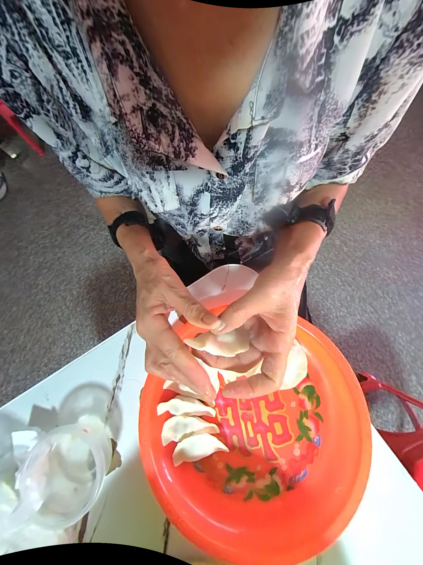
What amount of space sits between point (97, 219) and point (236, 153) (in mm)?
1114

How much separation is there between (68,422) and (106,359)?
0.099 metres

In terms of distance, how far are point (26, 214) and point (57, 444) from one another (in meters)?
1.237

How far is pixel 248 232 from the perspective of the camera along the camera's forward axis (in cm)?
27.4

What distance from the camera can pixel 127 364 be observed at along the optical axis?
0.297m

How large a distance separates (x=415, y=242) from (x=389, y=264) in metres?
0.241

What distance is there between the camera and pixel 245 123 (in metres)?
0.141

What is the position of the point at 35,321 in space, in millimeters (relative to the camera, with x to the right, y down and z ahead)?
(-907, 198, 942)

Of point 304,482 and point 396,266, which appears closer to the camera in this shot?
point 304,482

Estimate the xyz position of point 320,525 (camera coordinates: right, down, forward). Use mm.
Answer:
(130, 288, 220)

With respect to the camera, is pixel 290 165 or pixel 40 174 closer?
pixel 290 165

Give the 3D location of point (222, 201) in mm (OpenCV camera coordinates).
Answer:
(12, -96, 214)

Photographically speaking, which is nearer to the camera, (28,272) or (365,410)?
(365,410)

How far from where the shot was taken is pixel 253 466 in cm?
25.2

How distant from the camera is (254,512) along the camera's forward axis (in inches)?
9.32

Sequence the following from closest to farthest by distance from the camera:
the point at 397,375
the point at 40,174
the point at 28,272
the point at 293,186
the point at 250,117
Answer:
the point at 250,117, the point at 293,186, the point at 397,375, the point at 28,272, the point at 40,174

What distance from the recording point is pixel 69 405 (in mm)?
282

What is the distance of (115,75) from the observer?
0.119m

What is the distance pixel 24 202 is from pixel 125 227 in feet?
4.067

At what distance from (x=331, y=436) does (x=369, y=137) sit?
36.2 centimetres

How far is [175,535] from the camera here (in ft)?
0.789

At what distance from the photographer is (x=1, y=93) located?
0.499ft

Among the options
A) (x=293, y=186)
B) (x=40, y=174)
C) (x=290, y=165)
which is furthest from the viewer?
(x=40, y=174)
